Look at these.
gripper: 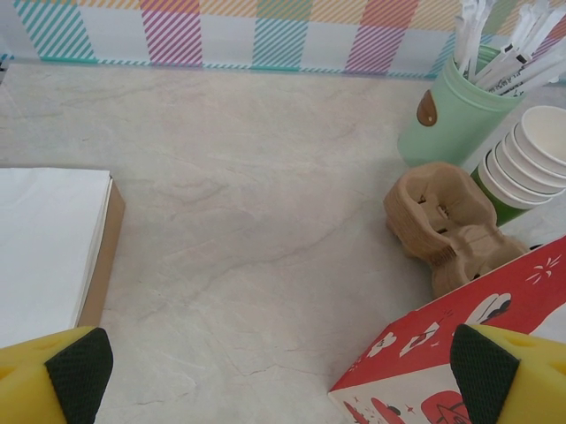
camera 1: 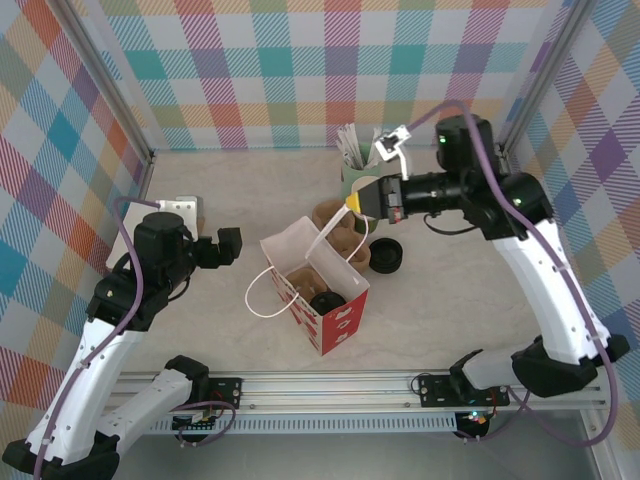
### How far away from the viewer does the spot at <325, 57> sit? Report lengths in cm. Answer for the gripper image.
62.7 cm

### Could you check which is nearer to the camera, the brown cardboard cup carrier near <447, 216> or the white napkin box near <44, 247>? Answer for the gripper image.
the white napkin box

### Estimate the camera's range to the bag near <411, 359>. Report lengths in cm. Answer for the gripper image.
23.3 cm

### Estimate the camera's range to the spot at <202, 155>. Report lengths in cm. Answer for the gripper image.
49.3 cm

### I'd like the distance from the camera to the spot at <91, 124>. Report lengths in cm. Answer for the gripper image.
49.4 cm

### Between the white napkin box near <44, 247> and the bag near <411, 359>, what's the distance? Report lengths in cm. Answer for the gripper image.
33.6 cm

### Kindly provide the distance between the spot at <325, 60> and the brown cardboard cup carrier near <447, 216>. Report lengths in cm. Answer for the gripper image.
36.9 cm

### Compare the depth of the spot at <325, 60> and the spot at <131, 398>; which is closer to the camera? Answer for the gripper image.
the spot at <131, 398>

